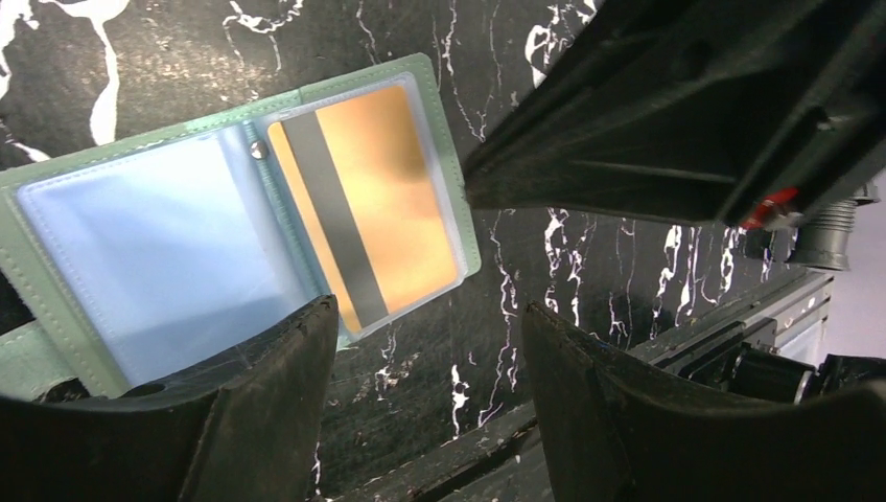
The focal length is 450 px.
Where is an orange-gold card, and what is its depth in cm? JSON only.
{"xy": [346, 146], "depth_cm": 16.6}
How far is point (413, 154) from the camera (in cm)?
18.3
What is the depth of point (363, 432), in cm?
21.1
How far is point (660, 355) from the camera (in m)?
0.372
